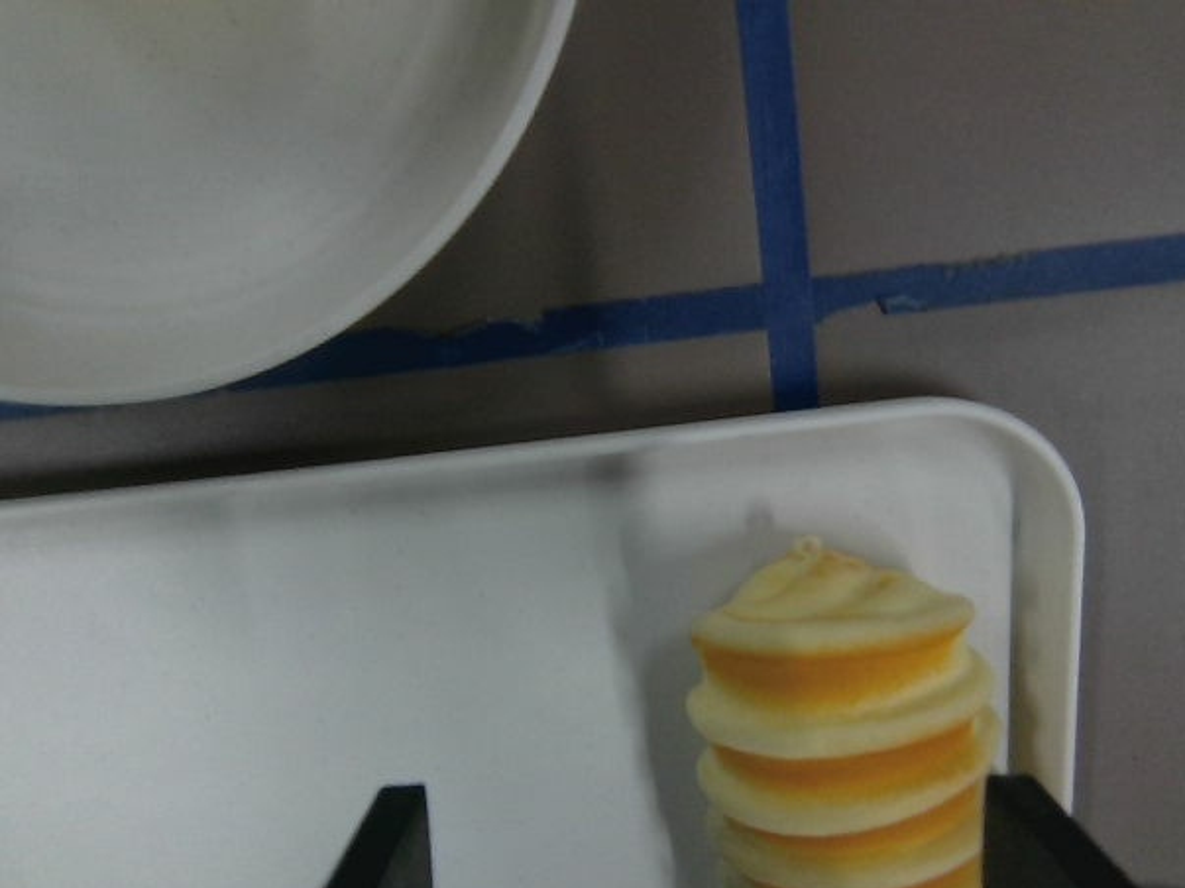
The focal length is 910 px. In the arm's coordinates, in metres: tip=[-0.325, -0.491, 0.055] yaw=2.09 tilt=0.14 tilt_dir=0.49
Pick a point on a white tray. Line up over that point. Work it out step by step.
White tray: at (242, 653)
Going straight down, the gripper lands at: (688, 700)
Offset right in the image ≈ -0.104 m
Offset up in the image ≈ 0.004 m
Image right, in the arm's axes = (cos(yaw), sin(yaw)) = (cos(2.09), sin(2.09)) = (-0.496, 0.868)
Image up, in the arm's axes = (-sin(yaw), cos(yaw)) = (-0.868, -0.496)
Move = offset right * image right + offset up * image up = -0.104 * (-0.496, 0.868) + 0.004 * (-0.868, -0.496) = (0.048, -0.092) m
Goal = tip + move = (-0.325, -0.491) + (0.048, -0.092) = (-0.277, -0.583) m
Distance to move = sqrt(0.048^2 + (-0.092)^2) = 0.104 m
Already lined up (within 0.02 m)? 0.104 >= 0.02, so no
